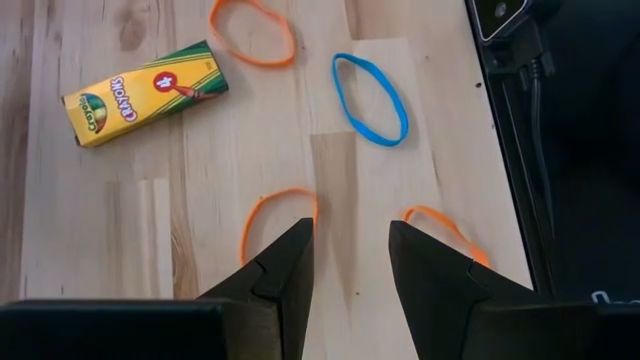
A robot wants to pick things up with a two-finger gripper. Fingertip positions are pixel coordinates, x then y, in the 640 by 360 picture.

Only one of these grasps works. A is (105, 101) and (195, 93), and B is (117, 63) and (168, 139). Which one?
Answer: B

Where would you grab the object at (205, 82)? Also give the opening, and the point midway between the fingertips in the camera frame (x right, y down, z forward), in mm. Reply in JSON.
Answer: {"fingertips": [[134, 61], [167, 135]], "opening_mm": 59, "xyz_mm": [-115, -57, 216]}

